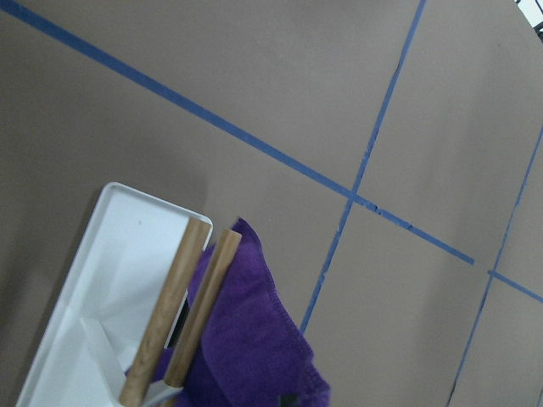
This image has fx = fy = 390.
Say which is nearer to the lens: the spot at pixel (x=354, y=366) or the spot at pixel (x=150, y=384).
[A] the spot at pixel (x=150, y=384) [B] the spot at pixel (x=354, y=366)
A
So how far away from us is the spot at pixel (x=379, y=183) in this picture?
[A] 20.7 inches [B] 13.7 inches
A
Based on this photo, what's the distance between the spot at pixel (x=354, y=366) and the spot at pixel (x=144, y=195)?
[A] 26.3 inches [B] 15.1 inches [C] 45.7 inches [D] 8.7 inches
B
